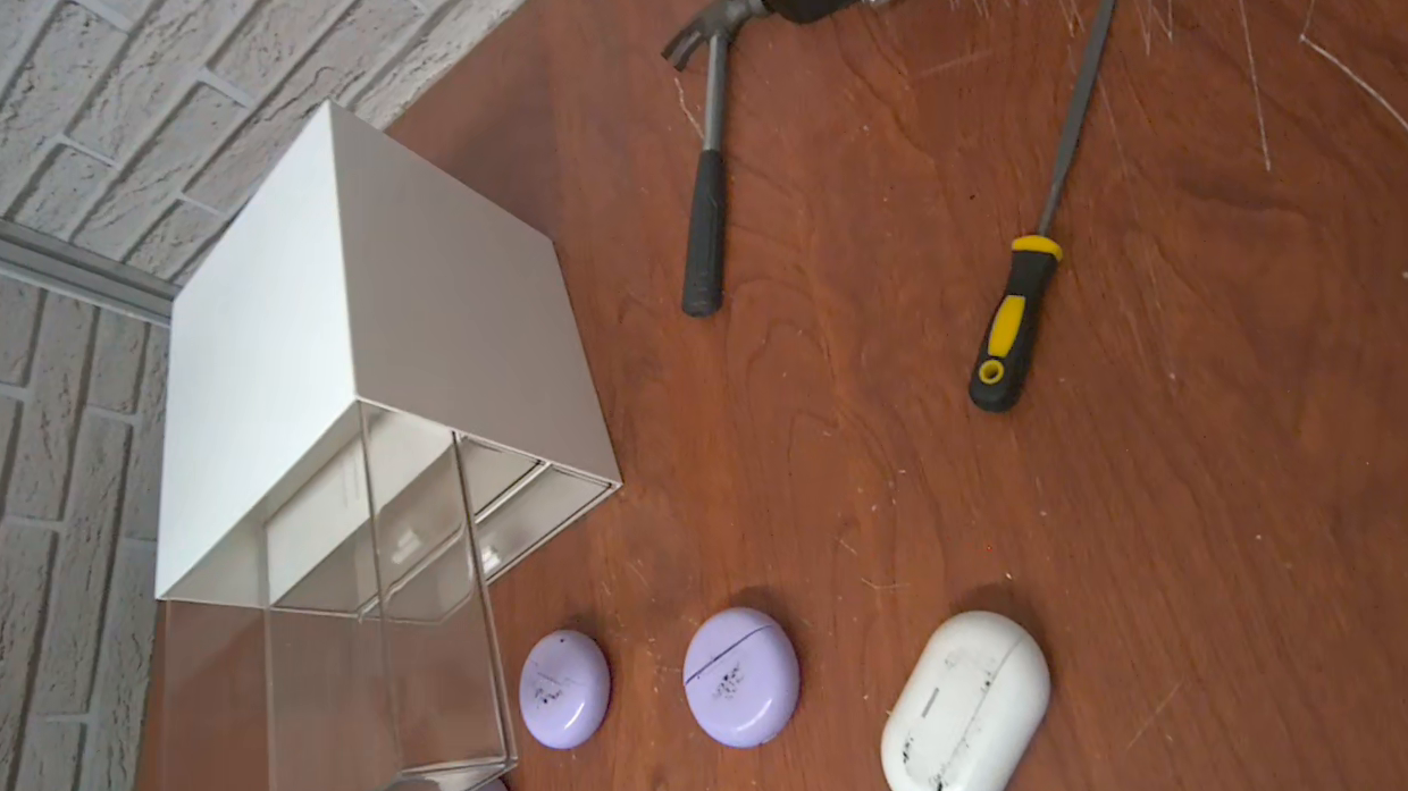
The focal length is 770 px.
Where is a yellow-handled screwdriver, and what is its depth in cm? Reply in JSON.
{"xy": [1014, 328], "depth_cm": 27.4}
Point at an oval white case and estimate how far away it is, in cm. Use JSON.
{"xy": [969, 712], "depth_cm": 24.1}
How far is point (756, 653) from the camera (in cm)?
29.6
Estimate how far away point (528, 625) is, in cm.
39.9
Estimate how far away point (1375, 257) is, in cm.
22.9
